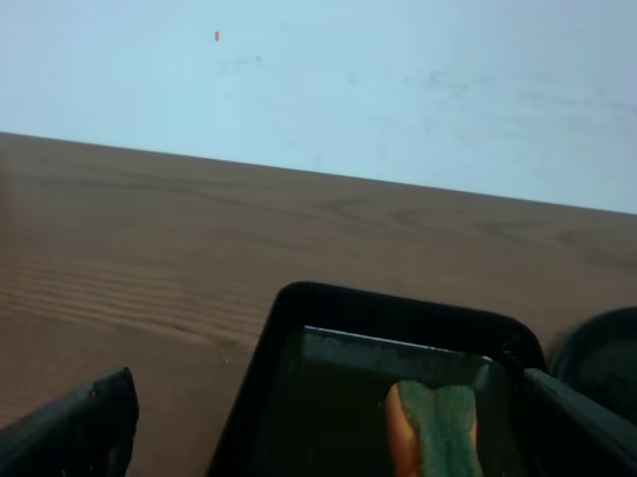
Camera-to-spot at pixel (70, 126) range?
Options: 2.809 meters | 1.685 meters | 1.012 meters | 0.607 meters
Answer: 0.607 meters
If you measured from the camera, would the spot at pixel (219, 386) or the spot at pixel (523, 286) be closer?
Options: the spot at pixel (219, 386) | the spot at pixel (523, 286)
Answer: the spot at pixel (219, 386)
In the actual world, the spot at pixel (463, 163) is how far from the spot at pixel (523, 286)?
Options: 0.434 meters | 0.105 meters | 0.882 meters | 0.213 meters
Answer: 0.213 meters
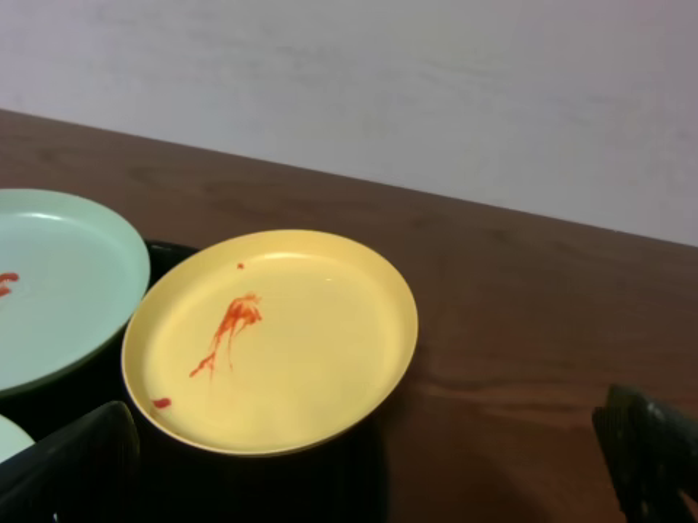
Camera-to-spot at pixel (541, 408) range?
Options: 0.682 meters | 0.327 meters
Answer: 0.327 meters
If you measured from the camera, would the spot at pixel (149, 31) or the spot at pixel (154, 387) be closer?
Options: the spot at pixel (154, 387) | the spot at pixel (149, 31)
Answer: the spot at pixel (154, 387)
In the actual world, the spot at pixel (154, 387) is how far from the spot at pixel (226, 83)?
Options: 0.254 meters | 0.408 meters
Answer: 0.408 meters
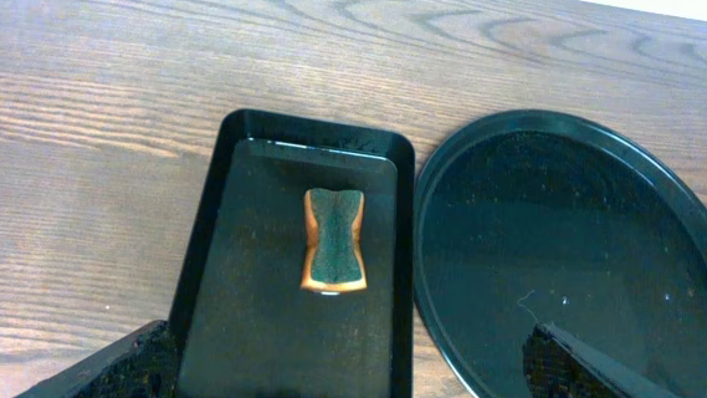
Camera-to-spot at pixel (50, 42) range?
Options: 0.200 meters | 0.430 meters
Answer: 0.430 meters
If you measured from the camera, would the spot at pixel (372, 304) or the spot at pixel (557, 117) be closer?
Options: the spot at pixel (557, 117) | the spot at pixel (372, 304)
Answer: the spot at pixel (372, 304)
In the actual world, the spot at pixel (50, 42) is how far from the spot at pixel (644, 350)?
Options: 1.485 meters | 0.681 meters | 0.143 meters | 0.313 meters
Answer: 0.681 meters
